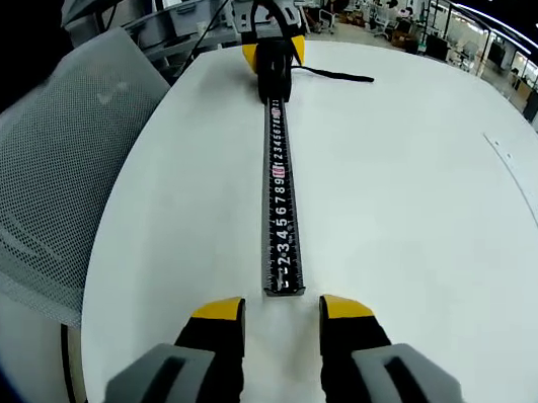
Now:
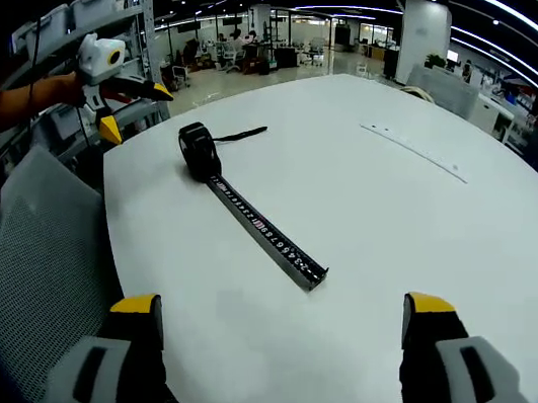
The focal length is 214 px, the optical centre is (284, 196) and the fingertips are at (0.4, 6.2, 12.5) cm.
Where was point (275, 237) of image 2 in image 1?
[283, 197]
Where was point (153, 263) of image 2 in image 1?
[156, 162]
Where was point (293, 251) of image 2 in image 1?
[288, 230]
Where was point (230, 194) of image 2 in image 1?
[277, 124]
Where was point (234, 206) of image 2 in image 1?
[270, 138]
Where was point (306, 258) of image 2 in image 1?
[295, 250]
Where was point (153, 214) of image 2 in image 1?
[194, 116]
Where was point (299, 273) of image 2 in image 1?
[268, 266]
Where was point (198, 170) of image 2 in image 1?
[261, 87]
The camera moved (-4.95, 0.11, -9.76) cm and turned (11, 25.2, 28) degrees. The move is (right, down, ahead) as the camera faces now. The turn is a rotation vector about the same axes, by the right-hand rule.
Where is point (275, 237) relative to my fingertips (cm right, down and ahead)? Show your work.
In image 1: (283, 197)
Lens distortion: small
With the camera's turn undone = (283, 197) rotated by (-11, -25.2, -28) degrees = (197, 265)
Shift in x = 197 − 275 = -78 px
Pixels from centre = 197 − 284 = -87 px
Depth = (focal length × move right − pixels from centre × move ahead) ÷ shift = (214 × (-4.95) − (-87) × (-9.76)) ÷ (-78) = (-1059.3 − 849.12) ÷ (-78) = -1908.42 ÷ (-78) = 24.5 cm
Right of the camera = (x − centre x) × depth ÷ focal length = (275 − 284) × 24.5 ÷ 214 = -1.0 cm
Down from the camera = (y − centre y) × depth ÷ focal length = (237 − 196) × 24.5 ÷ 214 = 4.7 cm
From the fingertips = (right, down, depth) − fingertips = (-1.0, 4.7, 24.5) − (0.4, 6.2, 12.5) = (-1.4, -1.5, 12.0) cm
Would closing now pinch that exact spot? no
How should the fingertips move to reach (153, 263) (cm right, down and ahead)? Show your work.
In image 1: (156, 162)
Lens distortion: noticeable, but triangulation still works here
With the camera's turn undone = (156, 162) rotated by (-11, -25.2, -28) degrees = (-26, 328)
Shift in x = -26 − 153 = -179 px
Pixels from centre = -26 − 284 = -310 px
Depth = (focal length × move right − pixels from centre × move ahead) ÷ shift = (214 × (-4.95) − (-310) × (-9.76)) ÷ (-179) = (-1059.3 − 3025.6) ÷ (-179) = -4084.9 ÷ (-179) = 22.8 cm
Right of the camera ≈ -16.8 cm
Down from the camera ≈ 8.6 cm
From the fingertips = (right, down, depth) − fingertips = (-16.8, 8.6, 22.8) − (0.4, 6.2, 12.5) = (-17.2, 2.4, 10.3) cm
Would closing now pinch that exact spot? no
